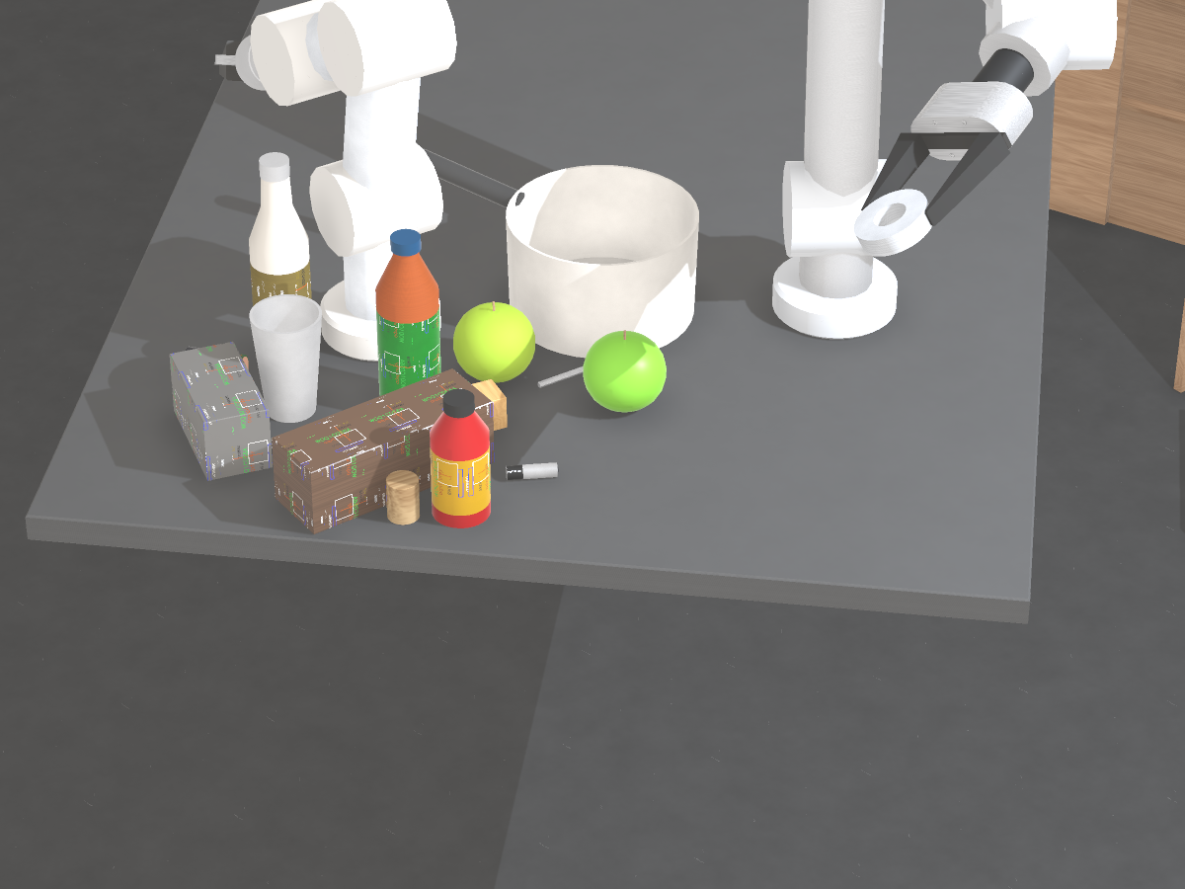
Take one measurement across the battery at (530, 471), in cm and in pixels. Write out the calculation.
True size ≈ 5.1 cm
Edge pixels: (505, 473), (558, 469)
Size in pixels = √((558 - 505)² + (473 - 469)²) = 53 px
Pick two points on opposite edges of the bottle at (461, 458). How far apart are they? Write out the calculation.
True size ≈ 5.5 cm
Edge pixels: (431, 459), (489, 458)
Size in pixels = √((489 - 431)² + (459 - 458)²) = 58 px
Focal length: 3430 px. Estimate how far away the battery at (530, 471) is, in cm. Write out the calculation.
Distance from the camera = focal length × true size / size in pixels = 3430 × 5.1 / 53 = 330.1 cm
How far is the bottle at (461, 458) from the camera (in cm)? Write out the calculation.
Distance from the camera = focal length × true size / size in pixels = 3430 × 5.5 / 58 = 325.3 cm
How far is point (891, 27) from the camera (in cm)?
411.9
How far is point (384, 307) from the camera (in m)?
3.37
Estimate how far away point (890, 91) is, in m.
3.99
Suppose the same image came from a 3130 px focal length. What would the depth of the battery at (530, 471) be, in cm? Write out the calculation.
Distance from the camera = focal length × true size / size in pixels = 3130 × 5.1 / 53 = 301.2 cm
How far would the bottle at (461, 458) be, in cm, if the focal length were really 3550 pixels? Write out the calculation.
Distance from the camera = focal length × true size / size in pixels = 3550 × 5.5 / 58 = 336.6 cm
